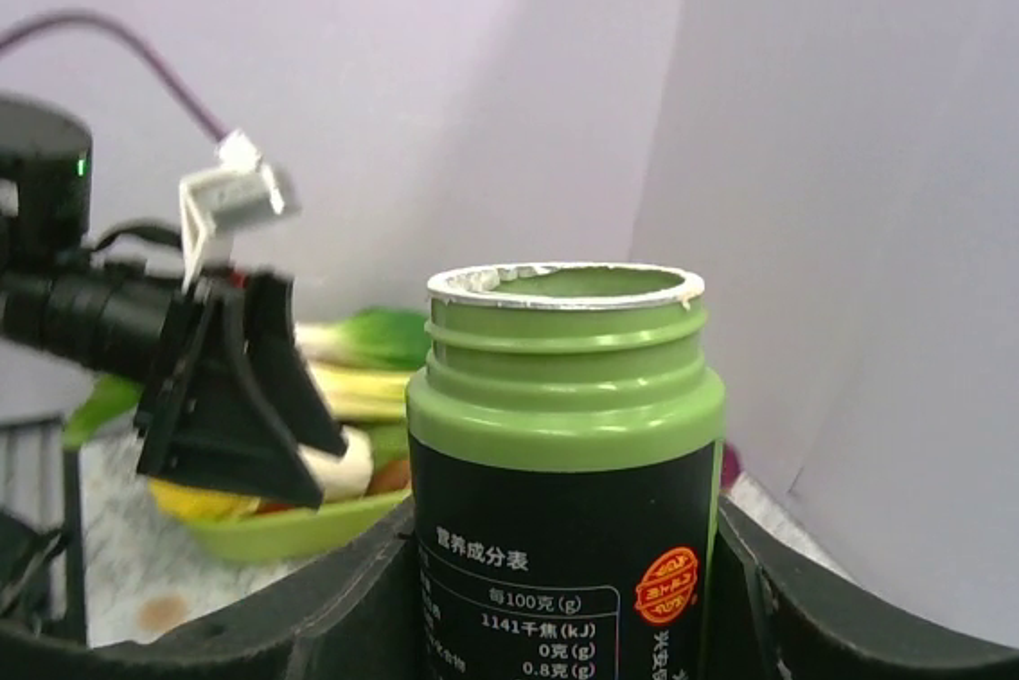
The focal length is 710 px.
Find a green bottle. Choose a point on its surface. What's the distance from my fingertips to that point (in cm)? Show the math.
Where the fingertips would meet: at (569, 502), depth ≈ 14.9 cm
Green bottle: at (565, 402), depth ≈ 8.9 cm
Ahead = object depth − fingertip depth = 8.9 − 14.9 = -6.0 cm
Right of the fingertips ≈ 0.0 cm
Down from the fingertips ≈ -2.0 cm
Total distance = √(ahead² + right² + down²) = √((-6.0)² + 0.0² + (-2.0)²) = 6.3 cm
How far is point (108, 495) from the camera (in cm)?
70.2
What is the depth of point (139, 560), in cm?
64.8
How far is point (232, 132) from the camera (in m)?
0.69
